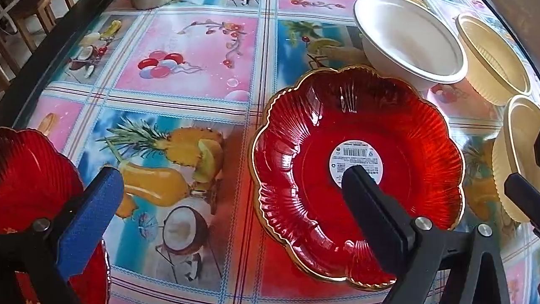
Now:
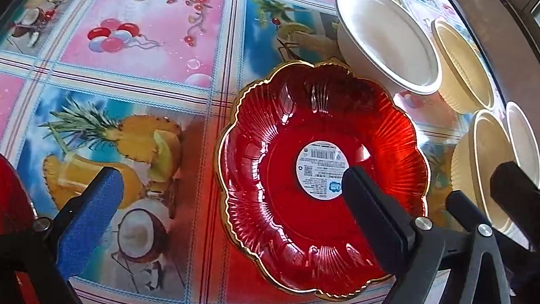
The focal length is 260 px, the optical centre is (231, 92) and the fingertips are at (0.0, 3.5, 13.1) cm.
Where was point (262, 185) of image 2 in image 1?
[295, 182]
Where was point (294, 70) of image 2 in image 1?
[320, 76]
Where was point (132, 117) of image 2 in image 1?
[179, 129]
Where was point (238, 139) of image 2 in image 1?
[270, 141]
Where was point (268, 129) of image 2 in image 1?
[299, 130]
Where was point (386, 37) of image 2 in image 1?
[409, 38]
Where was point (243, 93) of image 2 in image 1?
[273, 100]
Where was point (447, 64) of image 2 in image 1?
[476, 57]
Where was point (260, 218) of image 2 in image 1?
[294, 211]
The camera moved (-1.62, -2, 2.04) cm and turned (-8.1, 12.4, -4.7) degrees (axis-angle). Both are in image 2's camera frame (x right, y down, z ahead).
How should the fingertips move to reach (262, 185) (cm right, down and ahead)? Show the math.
Match in image 1: (295, 182)
Lens distortion: small
With the camera's turn undone = (295, 182) rotated by (8.1, -12.4, 4.7) degrees = (231, 143)
Shift in y = 143 - 185 = -42 px
Pixels from centre = 143 - 92 = 51 px
Depth = (focal length * move down - pixels from centre * move ahead) / shift = (260 * (-2) - 51 * 2.04) / (-42) = (-520 - 104.04) / (-42) = -624.04 / (-42) = 14.9 cm
Right of the camera ~ 1.9 cm
Down from the camera ~ 5.6 cm
From the fingertips = (right, down, depth) - fingertips = (1.9, 5.6, 14.9) - (0.0, 3.5, 13.1) = (1.9, 2.1, 1.8) cm
Between the fingers? no
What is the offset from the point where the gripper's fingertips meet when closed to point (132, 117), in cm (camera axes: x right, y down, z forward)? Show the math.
Match in image 1: (179, 129)
Lens distortion: small
With the camera's turn undone = (179, 129) rotated by (8.1, -12.4, 4.7) degrees = (116, 86)
Shift in y = 86 - 117 = -31 px
Pixels from centre = 86 - 92 = -6 px
Depth = (focal length * move down - pixels from centre * move ahead) / shift = (260 * (-2) - (-6) * 2.04) / (-31) = (-520 - (-12.24)) / (-31) = -507.76 / (-31) = 16.4 cm
Right of the camera ~ -6.6 cm
Down from the camera ~ 1.6 cm
From the fingertips = (right, down, depth) - fingertips = (-6.6, 1.6, 16.4) - (0.0, 3.5, 13.1) = (-6.6, -1.9, 3.3) cm
Between the fingers? no
